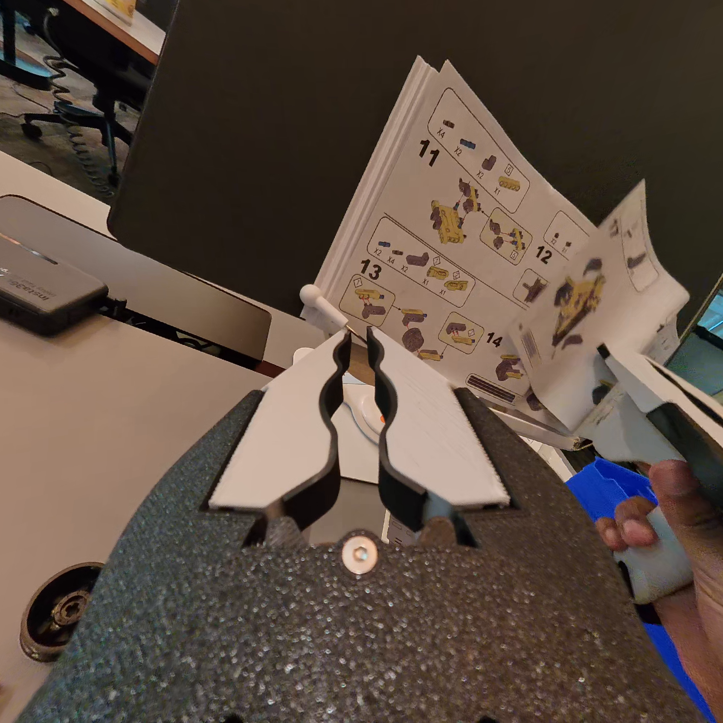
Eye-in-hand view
Between the bench located at column 98, row 411 and the propped instruction booklet located at column 450, row 219, the one lying at greater depth is the bench.
A string stretched from the spot at pixel column 566, row 202 to the propped instruction booklet located at column 450, row 219 would measure 7.6 centimetres.
The range from the camera to the spot at pixel column 96, row 110 is 193.8 centimetres.
The z-distance from the camera to the spot at pixel column 162, row 253 is 11.7 centimetres.
Relative to the camera, the spot at pixel column 204, row 423 sits at a depth of 23.8 centimetres.
The estimated distance from the spot at pixel column 204, row 423 to the spot at pixel column 564, row 486 is 24.1 centimetres.
From the camera's viewpoint, the closer of the spot at pixel column 564, row 486 and the spot at pixel column 10, row 59 is the spot at pixel column 564, row 486.
